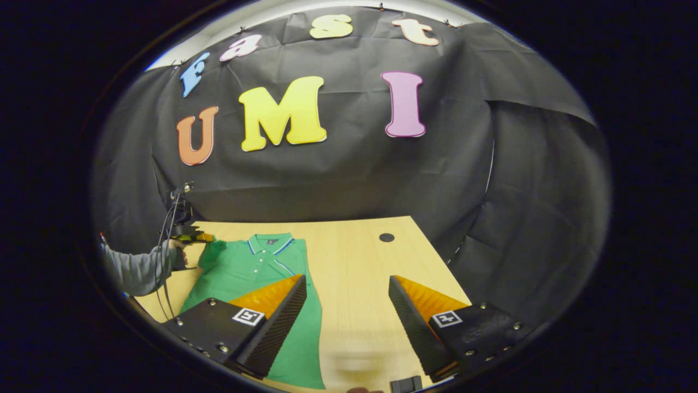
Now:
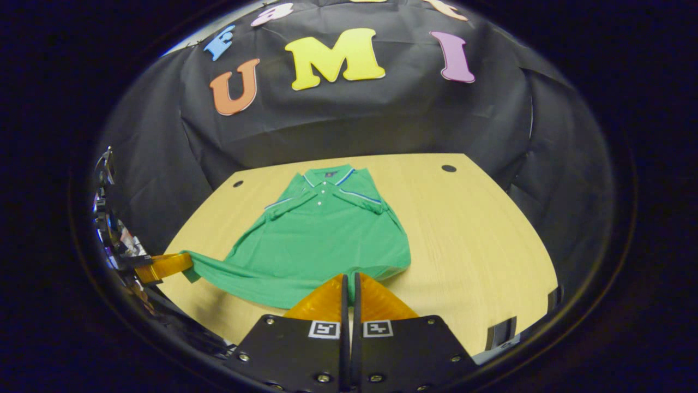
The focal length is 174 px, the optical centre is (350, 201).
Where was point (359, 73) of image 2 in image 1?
[301, 136]
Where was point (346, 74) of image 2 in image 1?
[289, 137]
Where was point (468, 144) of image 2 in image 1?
[416, 204]
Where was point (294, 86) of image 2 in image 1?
[243, 147]
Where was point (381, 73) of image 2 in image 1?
[323, 135]
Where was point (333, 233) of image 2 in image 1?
hidden
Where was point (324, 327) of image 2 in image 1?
on the gripper
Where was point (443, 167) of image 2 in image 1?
[380, 236]
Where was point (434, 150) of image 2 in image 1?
[378, 214]
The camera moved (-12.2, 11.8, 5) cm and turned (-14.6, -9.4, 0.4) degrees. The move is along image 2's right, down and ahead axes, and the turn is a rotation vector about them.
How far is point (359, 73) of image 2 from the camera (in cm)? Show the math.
In image 1: (301, 136)
Lens distortion: too large to triangulate
Estimated depth ≈ 47.6 cm
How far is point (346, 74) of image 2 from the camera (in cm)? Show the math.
In image 1: (289, 137)
Lens distortion: too large to triangulate
Estimated depth ≈ 48.2 cm
